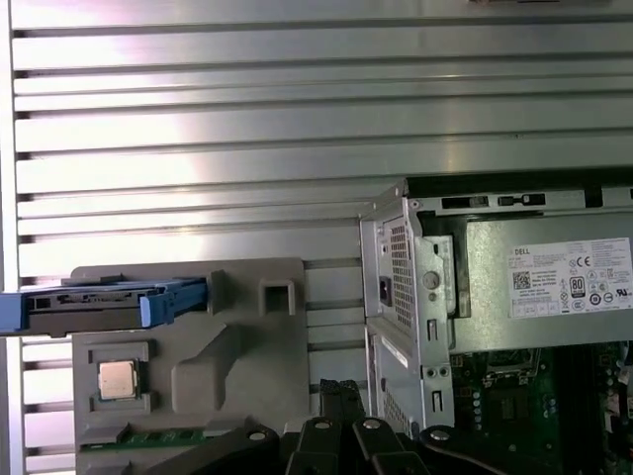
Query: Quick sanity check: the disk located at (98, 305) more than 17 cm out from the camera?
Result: Yes.
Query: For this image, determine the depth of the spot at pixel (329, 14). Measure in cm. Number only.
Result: 38.6
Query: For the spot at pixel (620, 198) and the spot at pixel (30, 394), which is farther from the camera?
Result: spot at pixel (30, 394)
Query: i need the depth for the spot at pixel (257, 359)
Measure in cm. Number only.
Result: 36.7
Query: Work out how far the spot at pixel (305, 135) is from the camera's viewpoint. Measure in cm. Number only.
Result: 38.2
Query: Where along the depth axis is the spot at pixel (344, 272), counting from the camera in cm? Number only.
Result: 38.0
